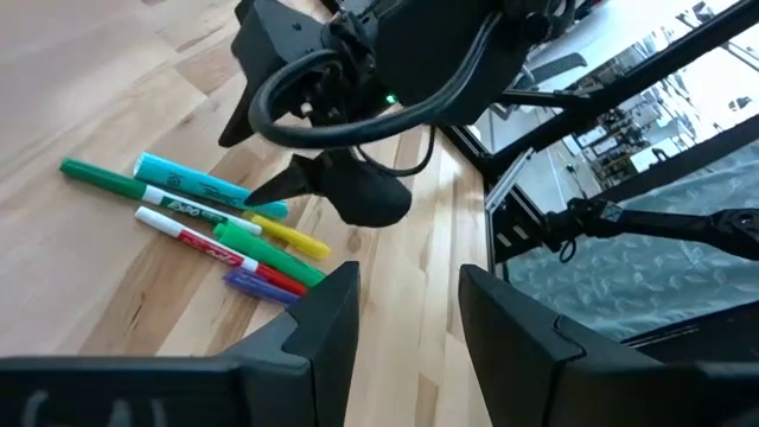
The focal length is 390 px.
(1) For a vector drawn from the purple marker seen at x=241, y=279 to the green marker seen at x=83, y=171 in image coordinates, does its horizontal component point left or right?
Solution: Left.
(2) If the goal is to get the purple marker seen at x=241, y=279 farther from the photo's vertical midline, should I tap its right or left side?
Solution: Right.
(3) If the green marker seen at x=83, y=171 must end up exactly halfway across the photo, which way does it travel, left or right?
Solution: Right.
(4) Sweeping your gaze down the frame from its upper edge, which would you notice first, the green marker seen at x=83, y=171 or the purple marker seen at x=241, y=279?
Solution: The green marker.
